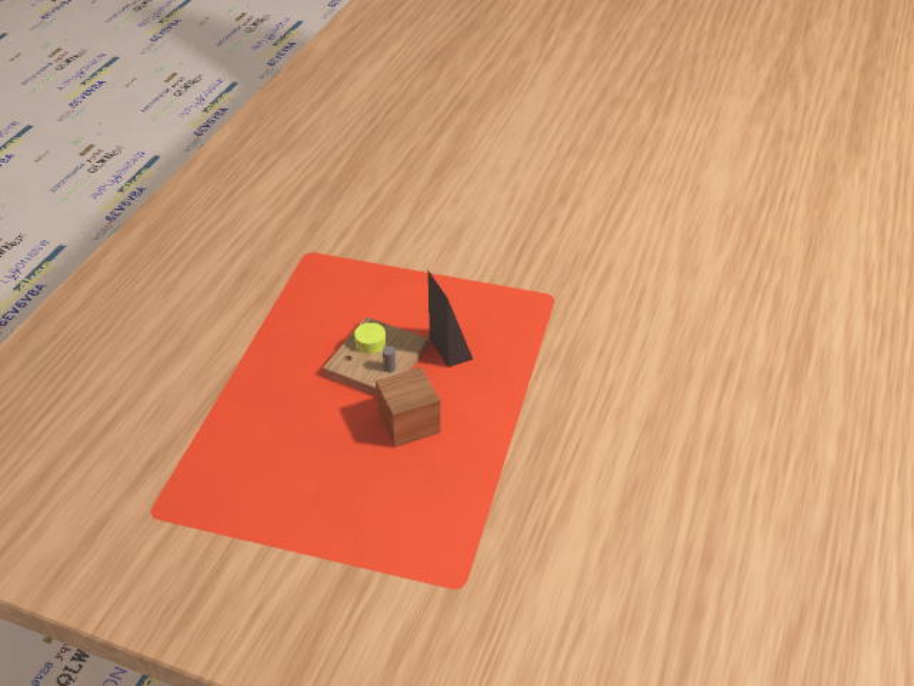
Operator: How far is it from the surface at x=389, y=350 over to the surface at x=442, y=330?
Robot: about 0.052 m
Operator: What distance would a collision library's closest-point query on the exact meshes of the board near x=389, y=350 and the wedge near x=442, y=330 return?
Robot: about 0.005 m
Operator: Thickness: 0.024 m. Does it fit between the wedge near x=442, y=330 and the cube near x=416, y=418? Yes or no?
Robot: yes
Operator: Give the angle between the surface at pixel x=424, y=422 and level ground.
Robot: about 90°
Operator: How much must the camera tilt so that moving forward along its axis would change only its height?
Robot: about 46°
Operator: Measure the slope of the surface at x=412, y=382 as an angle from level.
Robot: about 0°
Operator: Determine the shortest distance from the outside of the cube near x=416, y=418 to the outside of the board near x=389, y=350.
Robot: about 0.011 m
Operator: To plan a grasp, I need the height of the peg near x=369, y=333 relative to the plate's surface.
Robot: about 0.013 m
